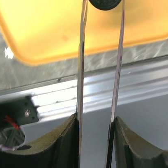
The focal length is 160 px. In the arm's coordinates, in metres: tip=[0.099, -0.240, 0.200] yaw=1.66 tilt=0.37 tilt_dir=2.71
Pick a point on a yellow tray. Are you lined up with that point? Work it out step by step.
Yellow tray: pixel (54, 29)
Where the gripper would land: (82, 57)
Error right in the picture ≈ -0.046 m
Error up in the picture ≈ 0.050 m
Picture right, in the arm's axes = (cos(yaw), sin(yaw)) = (cos(1.66), sin(1.66)) = (-0.089, 0.996)
Picture up, in the arm's axes = (-sin(yaw), cos(yaw)) = (-0.996, -0.089)
Move = error right · picture right + error up · picture up = -0.046 · (-0.089, 0.996) + 0.050 · (-0.996, -0.089) = (-0.046, -0.050) m
Goal = tip + move = (0.099, -0.240) + (-0.046, -0.050) = (0.053, -0.290) m
Distance to move = √((-0.046)² + (-0.050)²) = 0.068 m
Lined up (within 0.02 m)? 0.068 ≥ 0.02, so no
